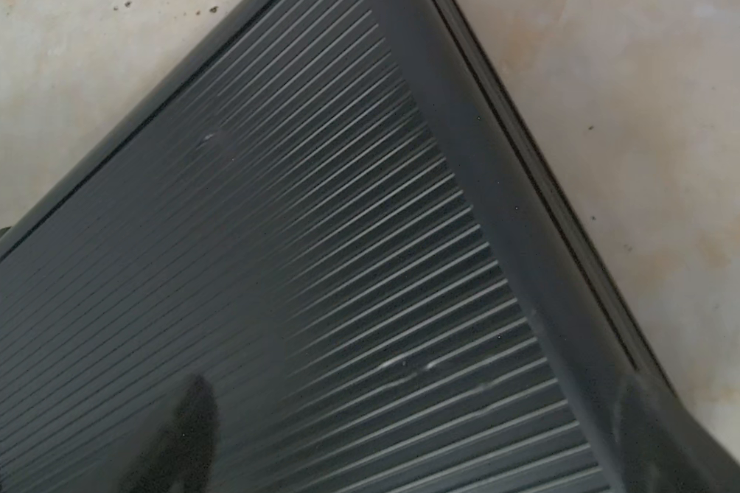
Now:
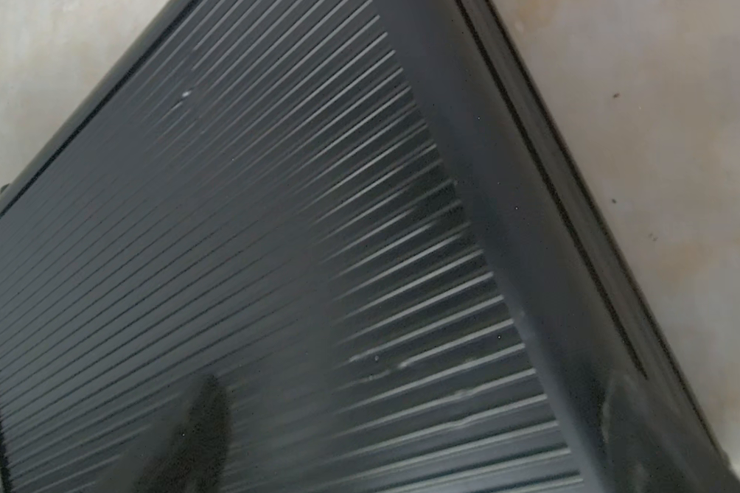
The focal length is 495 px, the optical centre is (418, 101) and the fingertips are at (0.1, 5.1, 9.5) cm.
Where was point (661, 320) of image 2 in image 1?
[639, 319]
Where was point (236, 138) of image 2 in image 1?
[263, 173]
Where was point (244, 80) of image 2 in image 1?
[271, 121]
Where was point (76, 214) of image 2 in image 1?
[92, 251]
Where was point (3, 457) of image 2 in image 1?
out of view
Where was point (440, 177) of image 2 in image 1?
[457, 204]
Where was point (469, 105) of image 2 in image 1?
[480, 139]
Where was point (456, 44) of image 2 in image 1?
[466, 90]
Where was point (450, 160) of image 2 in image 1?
[467, 188]
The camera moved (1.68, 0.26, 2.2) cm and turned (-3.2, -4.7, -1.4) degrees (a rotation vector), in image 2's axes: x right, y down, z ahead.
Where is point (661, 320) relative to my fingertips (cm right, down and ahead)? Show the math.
In image 1: (639, 319)
Lens distortion: small, but non-square pixels can throw off triangulation
Depth ≈ 14.9 cm
Right of the camera ≈ 7.3 cm
Down from the camera ≈ 6.1 cm
Offset = (right, down, depth) − fingertips = (7.3, 6.1, 14.9) − (0.1, 5.1, 9.5) = (7.2, 1.0, 5.4) cm
Between the fingers? no
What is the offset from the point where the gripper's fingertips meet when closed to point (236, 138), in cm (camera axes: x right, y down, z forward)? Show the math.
In image 1: (263, 173)
Lens distortion: small
Corrected for the turn = (263, 173) rotated by (3.2, 4.7, 1.4) degrees = (306, 140)
Parallax in x = 306 − 236 = 70 px
Pixels from centre = 306 − 418 = -112 px
Depth = (focal length × move right − pixels from centre × move ahead) / parallax = (495 × 1.68 − (-112) × 2.2) / 70 = (831.6 − (-246.4)) / 70 = 1078 / 70 = 15.4 cm
Right of the camera = (x − centre x) × depth / focal length = (236 − 418) × 15.4 / 495 = -5.7 cm
Down from the camera = (y − centre y) × depth / focal length = (138 − 101) × 15.4 / 495 = 1.2 cm
Offset = (right, down, depth) − fingertips = (-5.7, 1.2, 15.4) − (0.1, 5.1, 9.5) = (-5.8, -3.9, 5.9) cm
Between the fingers? no
